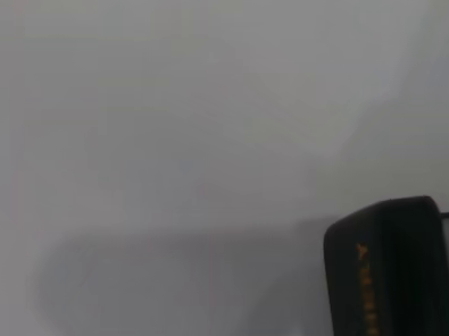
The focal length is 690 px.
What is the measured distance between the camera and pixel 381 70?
0.867 ft

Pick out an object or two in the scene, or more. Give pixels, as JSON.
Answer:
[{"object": "lid", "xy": [388, 307]}]

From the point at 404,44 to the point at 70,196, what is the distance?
14.6cm

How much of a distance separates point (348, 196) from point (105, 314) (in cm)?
10.4

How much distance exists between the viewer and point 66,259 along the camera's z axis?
280 mm

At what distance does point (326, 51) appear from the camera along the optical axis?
271 mm

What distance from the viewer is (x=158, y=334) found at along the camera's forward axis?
0.266 metres

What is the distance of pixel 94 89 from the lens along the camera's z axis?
29.1cm

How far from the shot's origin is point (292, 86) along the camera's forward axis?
0.890 ft

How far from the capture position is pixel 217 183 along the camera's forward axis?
271 millimetres

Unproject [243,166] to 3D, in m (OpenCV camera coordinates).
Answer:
(0.008, -0.001, 0.270)

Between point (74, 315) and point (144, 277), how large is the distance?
3.2 cm

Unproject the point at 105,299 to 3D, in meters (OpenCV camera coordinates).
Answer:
(-0.046, 0.051, 0.274)

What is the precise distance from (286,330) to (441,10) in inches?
5.29

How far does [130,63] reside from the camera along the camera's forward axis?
0.289 metres

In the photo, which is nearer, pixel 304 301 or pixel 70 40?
pixel 304 301
